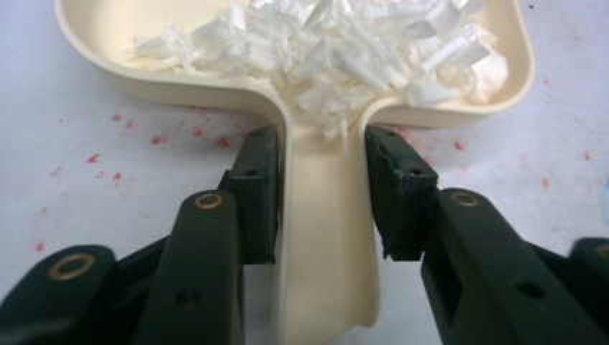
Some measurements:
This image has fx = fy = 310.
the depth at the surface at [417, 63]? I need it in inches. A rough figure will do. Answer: 4 in.
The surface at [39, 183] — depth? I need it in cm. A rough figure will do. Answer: 11 cm.
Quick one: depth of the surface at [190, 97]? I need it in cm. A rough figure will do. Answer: 10 cm.
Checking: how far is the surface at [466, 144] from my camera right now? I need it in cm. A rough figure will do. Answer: 14 cm.
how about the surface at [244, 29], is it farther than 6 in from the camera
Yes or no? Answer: No.
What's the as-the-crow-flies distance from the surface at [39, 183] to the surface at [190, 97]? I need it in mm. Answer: 64 mm.
